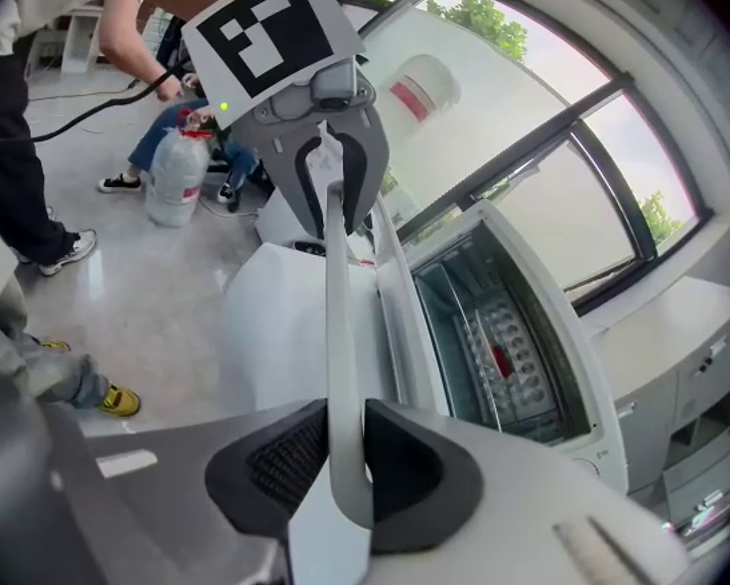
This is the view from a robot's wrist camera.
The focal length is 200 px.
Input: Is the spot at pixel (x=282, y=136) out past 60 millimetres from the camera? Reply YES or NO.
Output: YES.
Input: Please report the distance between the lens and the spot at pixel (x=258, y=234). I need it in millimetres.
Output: 1117 millimetres.
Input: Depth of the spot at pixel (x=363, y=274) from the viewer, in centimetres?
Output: 42.0 centimetres.
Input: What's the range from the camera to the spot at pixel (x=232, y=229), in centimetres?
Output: 100.3 centimetres.
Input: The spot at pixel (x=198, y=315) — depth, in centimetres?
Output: 67.4 centimetres.
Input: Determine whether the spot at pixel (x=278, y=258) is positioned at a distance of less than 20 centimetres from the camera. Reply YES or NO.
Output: NO.
